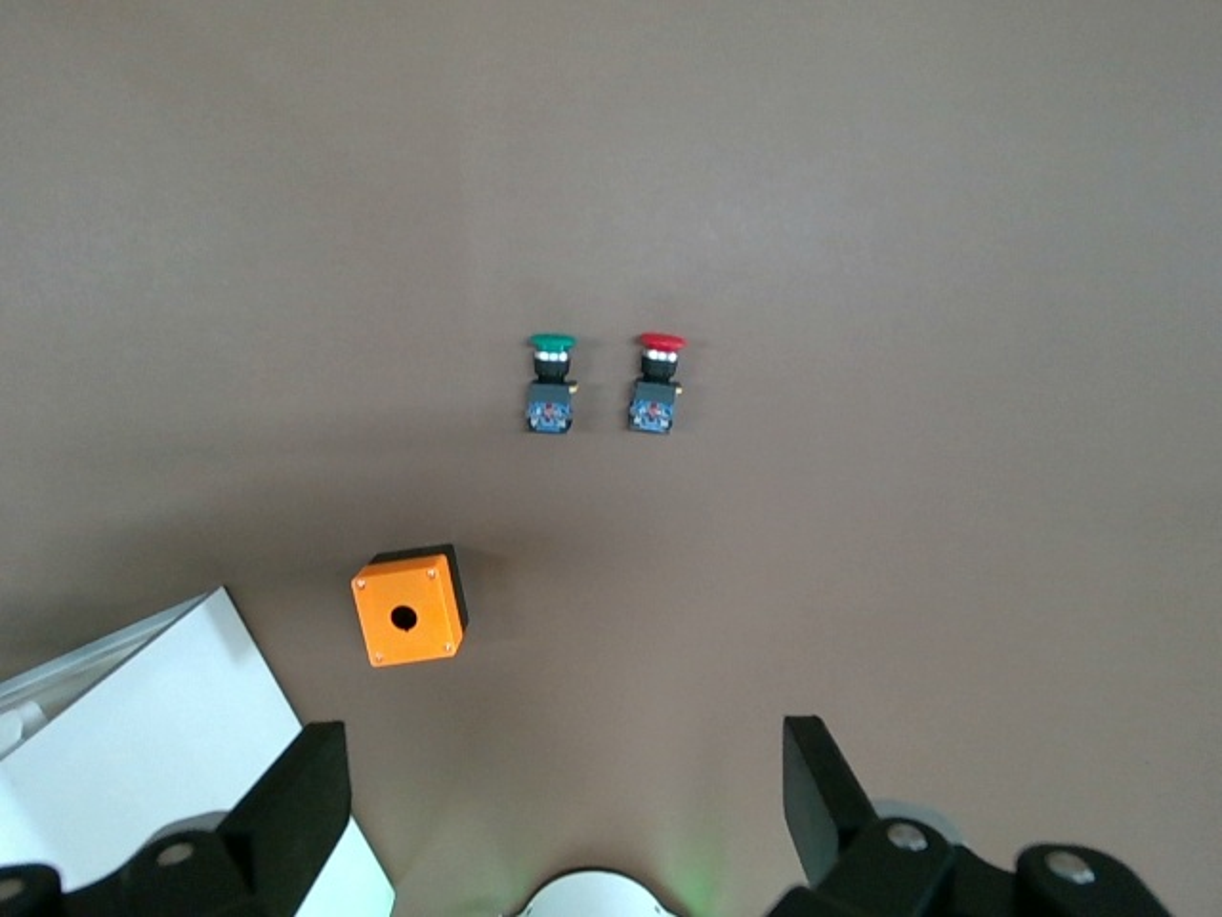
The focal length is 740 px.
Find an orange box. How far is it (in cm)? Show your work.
Position in the image: (409, 591)
Edge pixels: (359, 616), (462, 596)
Span in the image = √((462 - 359)² + (616 - 596)²) = 105 px
Actual span ≈ 8.5 cm
Depth = focal length · actual span / span in the image = 740 · 8.5 / 105 = 59.9 cm
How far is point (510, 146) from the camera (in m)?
0.587
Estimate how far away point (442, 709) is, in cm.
68.9
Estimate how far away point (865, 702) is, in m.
0.690
